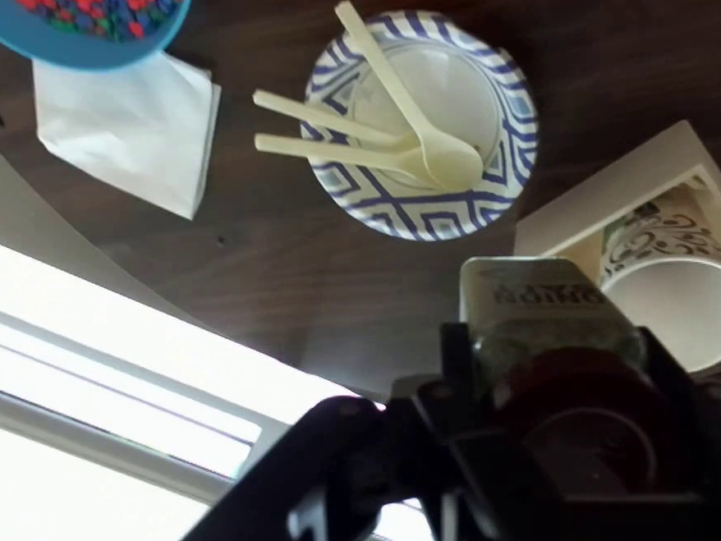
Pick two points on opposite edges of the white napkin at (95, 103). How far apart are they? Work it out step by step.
Physical size ~ 13.2 cm
Edge pixels: (33, 77), (209, 150)
Size in pixels = sqrt((209 - 33)**2 + (150 - 77)**2) = 191 px
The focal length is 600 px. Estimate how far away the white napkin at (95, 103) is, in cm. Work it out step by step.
Depth = focal length * physical size / size in pixels = 600 * 13.2 / 191 = 41.5 cm
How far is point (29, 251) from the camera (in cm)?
86.3
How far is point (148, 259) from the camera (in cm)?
52.6
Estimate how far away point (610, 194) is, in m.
0.377
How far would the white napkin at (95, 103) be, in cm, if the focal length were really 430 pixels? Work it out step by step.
Depth = focal length * physical size / size in pixels = 430 * 13.2 / 191 = 29.7 cm
